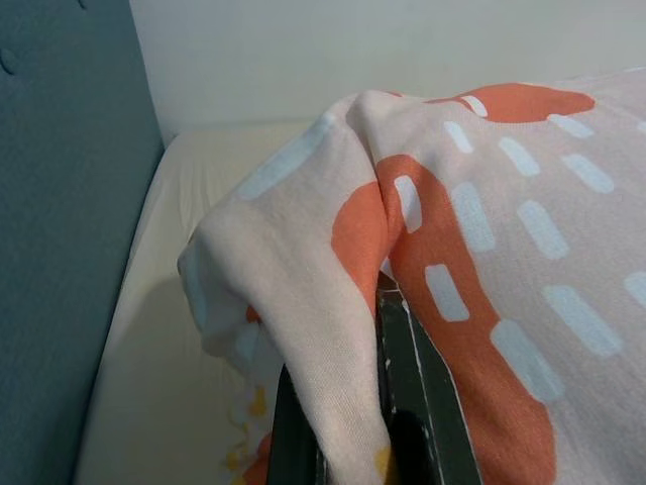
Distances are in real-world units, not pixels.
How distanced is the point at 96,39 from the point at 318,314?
62.7cm

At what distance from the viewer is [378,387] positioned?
0.228ft

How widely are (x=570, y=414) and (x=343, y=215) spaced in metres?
0.063

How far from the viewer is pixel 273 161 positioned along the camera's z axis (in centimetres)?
13.3

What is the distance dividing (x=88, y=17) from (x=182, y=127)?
329 mm

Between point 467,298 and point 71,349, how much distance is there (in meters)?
0.455

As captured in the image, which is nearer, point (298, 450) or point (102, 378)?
point (298, 450)

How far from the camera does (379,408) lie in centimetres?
6.7

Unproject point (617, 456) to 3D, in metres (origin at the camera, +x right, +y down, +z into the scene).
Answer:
(0.055, 0.041, 0.077)

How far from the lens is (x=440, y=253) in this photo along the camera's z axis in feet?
0.341

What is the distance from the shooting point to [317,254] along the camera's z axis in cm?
8.9

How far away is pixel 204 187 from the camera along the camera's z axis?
686 millimetres

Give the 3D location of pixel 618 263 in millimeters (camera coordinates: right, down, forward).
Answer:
(70, 5, 97)

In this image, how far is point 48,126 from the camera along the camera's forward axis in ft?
1.356

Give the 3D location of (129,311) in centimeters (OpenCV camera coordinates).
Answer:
(-22.6, 8.1, 46.9)

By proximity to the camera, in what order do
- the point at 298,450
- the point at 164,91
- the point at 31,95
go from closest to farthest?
1. the point at 298,450
2. the point at 31,95
3. the point at 164,91

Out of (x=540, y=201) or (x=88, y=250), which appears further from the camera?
(x=88, y=250)

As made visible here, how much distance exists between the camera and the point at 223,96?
32.56 inches

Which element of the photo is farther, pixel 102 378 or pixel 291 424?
pixel 102 378

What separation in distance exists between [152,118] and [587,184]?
2.729 ft

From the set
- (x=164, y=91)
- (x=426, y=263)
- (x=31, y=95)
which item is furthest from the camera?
(x=164, y=91)

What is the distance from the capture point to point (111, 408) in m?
0.389

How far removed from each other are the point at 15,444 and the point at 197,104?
2.177ft
